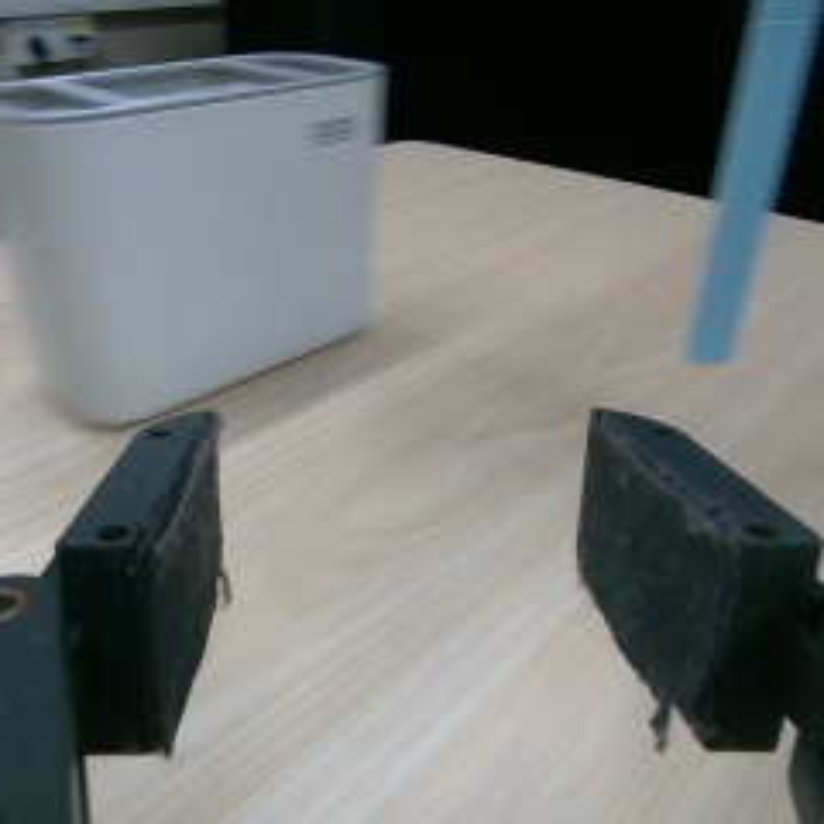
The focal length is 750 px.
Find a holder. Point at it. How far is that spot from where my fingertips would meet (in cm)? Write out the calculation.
Where the fingertips would meet: at (406, 461), depth ≈ 11.4 cm
Holder: at (183, 242), depth ≈ 25.5 cm
Ahead = object depth - fingertip depth = 25.5 - 11.4 = 14.1 cm
Right of the fingertips ≈ -6.4 cm
Down from the fingertips ≈ -6.6 cm
Distance = sqrt(ahead^2 + right^2 + down^2) = sqrt(14.1^2 + (-6.4)^2 + (-6.6)^2) = 16.8 cm
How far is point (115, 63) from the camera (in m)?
1.587
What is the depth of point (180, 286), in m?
0.263
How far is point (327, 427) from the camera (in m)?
0.283
